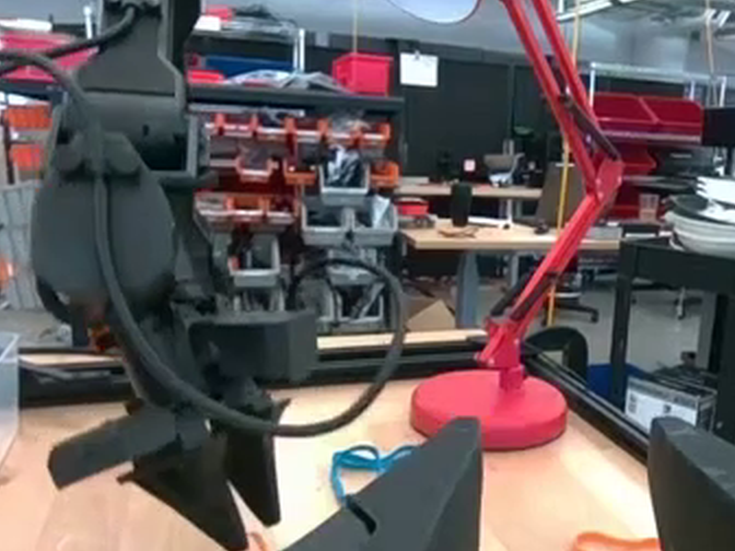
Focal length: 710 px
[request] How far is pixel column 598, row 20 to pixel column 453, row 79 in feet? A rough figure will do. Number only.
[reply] 5
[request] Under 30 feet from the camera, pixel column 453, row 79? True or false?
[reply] true
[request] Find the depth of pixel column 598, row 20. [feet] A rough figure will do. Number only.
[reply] 18
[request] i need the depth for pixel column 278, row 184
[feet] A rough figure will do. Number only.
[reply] 8
